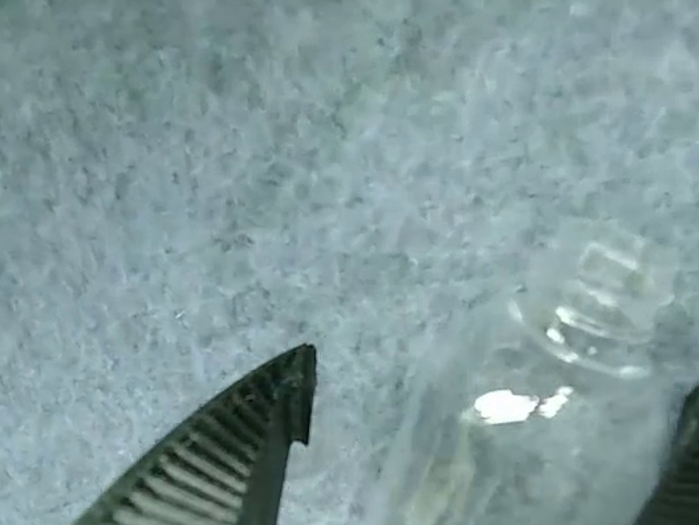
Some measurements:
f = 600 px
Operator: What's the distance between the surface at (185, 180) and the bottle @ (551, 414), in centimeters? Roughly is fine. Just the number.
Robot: 10
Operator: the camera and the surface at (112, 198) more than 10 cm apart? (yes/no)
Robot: yes
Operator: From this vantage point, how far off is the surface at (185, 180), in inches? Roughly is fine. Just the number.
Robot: 6
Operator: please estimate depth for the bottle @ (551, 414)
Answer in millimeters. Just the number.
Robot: 121
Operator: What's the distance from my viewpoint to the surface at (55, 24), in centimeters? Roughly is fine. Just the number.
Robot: 16
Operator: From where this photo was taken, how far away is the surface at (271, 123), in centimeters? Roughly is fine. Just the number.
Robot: 14
